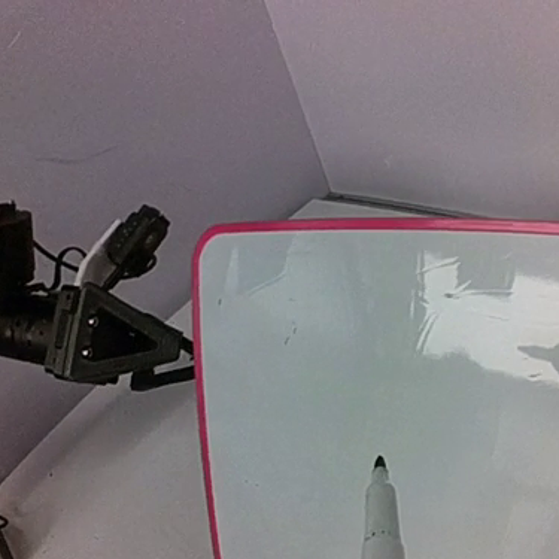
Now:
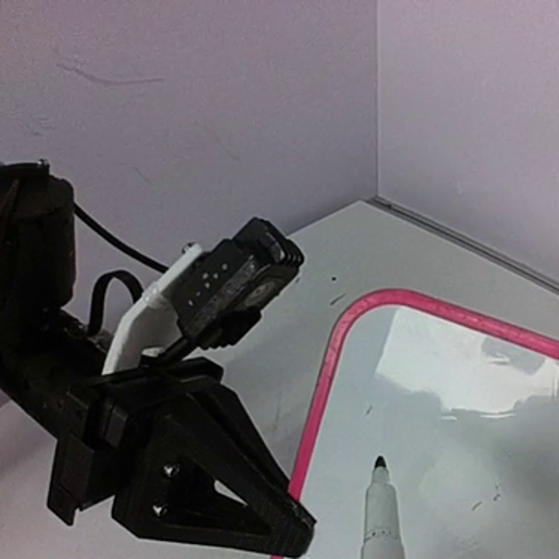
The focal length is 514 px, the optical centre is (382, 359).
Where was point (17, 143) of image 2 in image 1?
hidden
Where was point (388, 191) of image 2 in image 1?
[337, 185]
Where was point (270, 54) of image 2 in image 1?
[198, 103]
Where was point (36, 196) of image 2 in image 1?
moved
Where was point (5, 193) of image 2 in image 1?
moved
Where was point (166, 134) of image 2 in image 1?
[133, 189]
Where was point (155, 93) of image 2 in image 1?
[115, 159]
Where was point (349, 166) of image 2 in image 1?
[297, 173]
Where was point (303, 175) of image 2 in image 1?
[258, 191]
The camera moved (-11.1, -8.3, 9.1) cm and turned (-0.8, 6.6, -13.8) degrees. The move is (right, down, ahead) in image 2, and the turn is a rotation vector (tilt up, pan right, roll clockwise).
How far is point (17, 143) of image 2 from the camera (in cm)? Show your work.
Same point in image 1: hidden, so can't triangulate
Depth by eye ≈ 37.7 cm
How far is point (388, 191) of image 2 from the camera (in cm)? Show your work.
Same point in image 1: (337, 185)
Lens distortion: too large to triangulate
Depth by eye ≈ 79.0 cm
